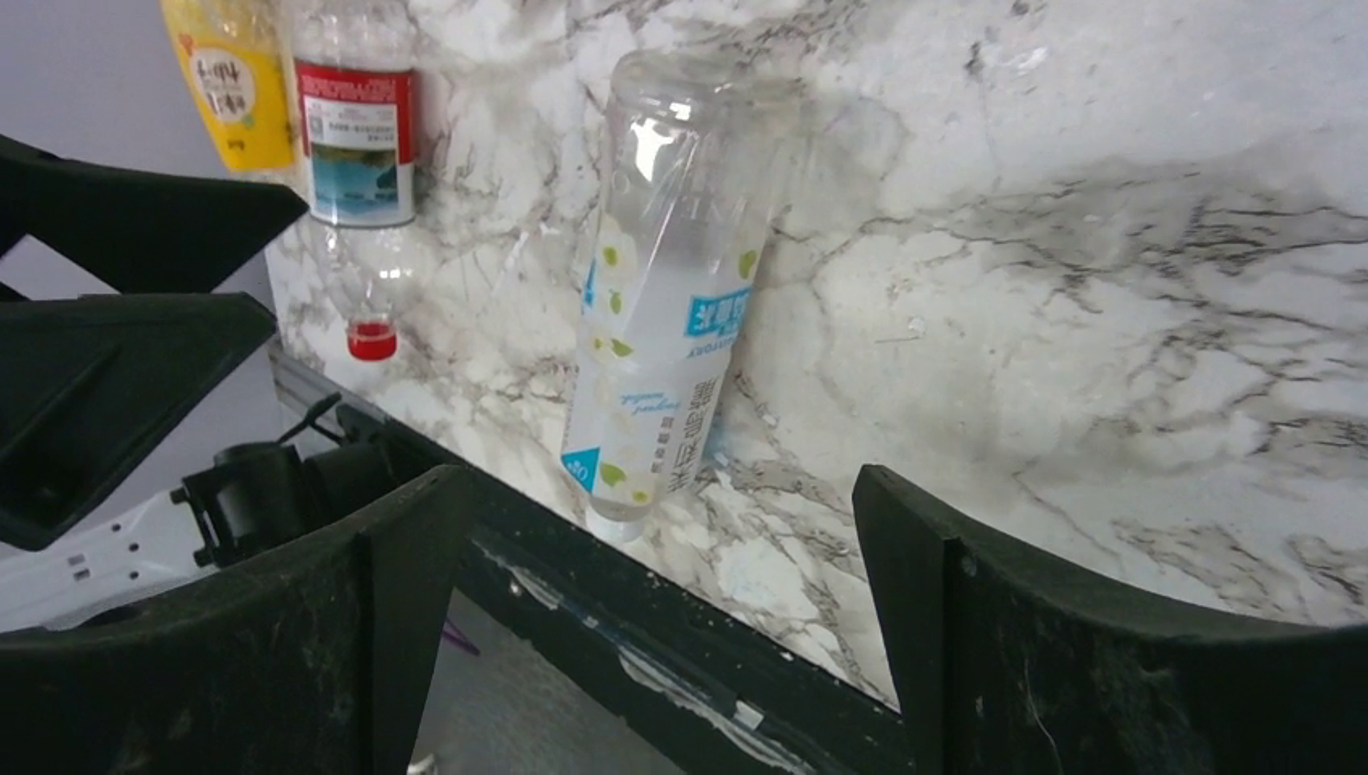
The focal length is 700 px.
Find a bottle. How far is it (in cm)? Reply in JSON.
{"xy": [700, 120], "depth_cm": 21.9}
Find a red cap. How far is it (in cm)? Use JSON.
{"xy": [373, 339], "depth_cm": 47.9}
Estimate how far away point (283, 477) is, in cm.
51.0
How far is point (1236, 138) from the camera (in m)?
0.171
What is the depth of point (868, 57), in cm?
23.0
